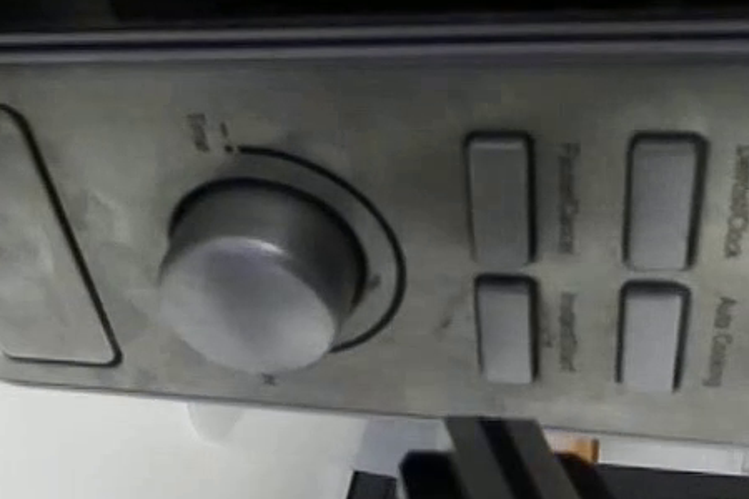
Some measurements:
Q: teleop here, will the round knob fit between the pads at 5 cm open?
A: Yes
